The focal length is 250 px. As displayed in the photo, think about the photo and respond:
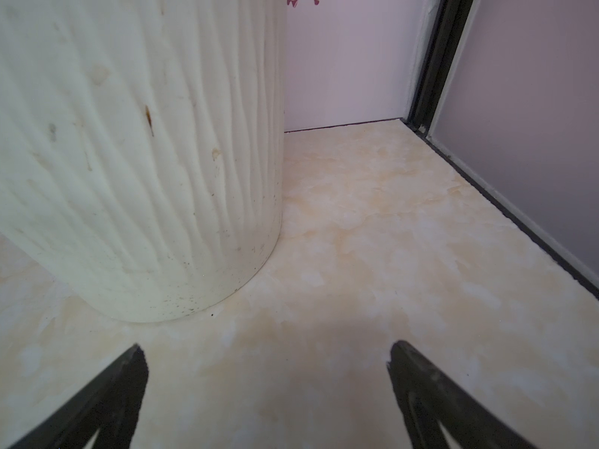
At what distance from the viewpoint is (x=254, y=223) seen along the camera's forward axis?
0.19 metres

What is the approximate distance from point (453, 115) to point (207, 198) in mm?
446

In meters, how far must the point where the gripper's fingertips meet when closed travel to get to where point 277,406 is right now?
0.09

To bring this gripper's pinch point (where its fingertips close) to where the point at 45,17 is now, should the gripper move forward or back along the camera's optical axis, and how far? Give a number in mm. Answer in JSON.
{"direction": "back", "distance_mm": 29}

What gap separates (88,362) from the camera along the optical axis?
17.4 centimetres

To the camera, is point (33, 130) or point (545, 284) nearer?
point (33, 130)

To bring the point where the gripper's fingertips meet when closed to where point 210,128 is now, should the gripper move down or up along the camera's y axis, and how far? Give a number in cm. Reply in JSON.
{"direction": "up", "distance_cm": 9.3}

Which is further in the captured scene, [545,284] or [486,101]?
[486,101]

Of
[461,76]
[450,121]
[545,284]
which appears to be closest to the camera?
[545,284]

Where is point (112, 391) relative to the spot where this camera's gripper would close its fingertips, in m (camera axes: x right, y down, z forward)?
(-0.045, 0.000, -0.025)

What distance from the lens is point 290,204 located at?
11.80 inches

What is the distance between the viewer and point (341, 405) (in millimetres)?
166

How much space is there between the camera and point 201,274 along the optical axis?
0.18 meters

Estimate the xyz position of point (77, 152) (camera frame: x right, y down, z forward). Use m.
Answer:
(-0.093, -0.028, 0.093)

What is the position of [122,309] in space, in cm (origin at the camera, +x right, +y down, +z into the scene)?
(-13.6, 6.1, 18.0)

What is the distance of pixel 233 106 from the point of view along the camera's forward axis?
12.7 centimetres

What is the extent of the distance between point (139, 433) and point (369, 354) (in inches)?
6.16

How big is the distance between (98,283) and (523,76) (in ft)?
1.54

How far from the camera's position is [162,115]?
0.10 metres

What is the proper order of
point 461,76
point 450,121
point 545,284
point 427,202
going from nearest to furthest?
point 545,284 → point 427,202 → point 461,76 → point 450,121

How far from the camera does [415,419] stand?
91mm

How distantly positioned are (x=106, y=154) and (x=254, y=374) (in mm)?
155

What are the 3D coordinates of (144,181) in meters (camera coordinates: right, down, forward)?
(-0.076, -0.020, 0.114)

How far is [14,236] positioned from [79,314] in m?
0.11

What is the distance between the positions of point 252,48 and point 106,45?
66mm

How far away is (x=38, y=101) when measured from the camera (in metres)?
0.08

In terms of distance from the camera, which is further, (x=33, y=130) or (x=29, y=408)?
(x=29, y=408)
